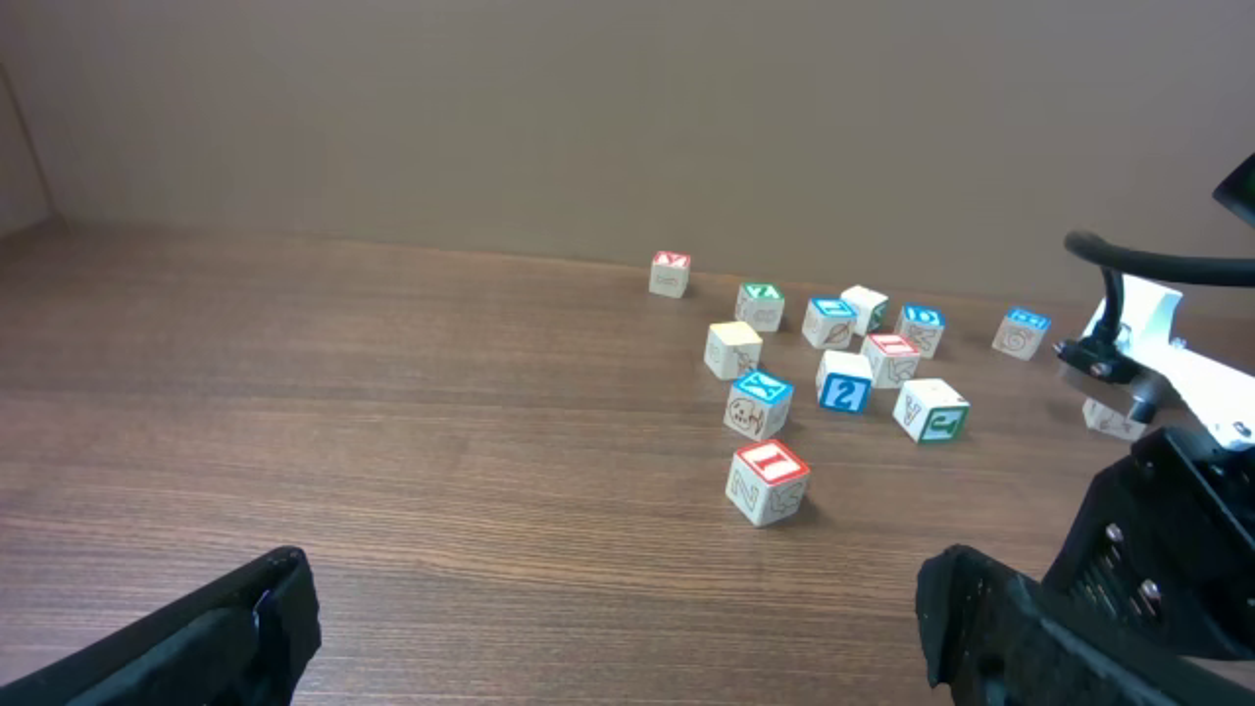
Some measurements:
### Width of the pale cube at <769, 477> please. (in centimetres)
4.6 centimetres or so.

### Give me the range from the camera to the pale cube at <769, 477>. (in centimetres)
32.7 centimetres, roughly.

